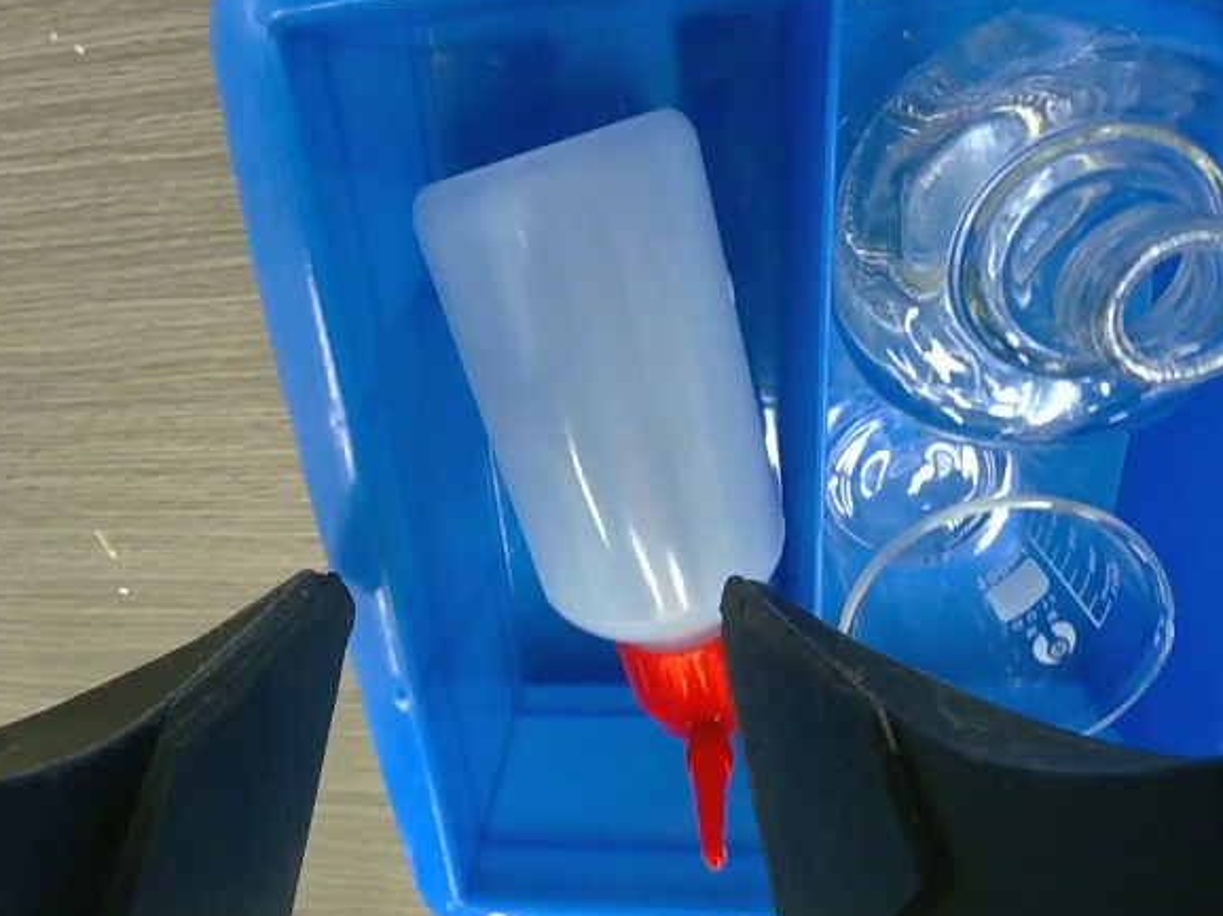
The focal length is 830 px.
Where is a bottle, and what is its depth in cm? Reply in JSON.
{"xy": [574, 252], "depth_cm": 15.0}
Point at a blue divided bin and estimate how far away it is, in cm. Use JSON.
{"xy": [371, 87], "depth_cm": 15.2}
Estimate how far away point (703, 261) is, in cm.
15.8
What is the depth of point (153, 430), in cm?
24.6
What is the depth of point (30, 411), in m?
0.249
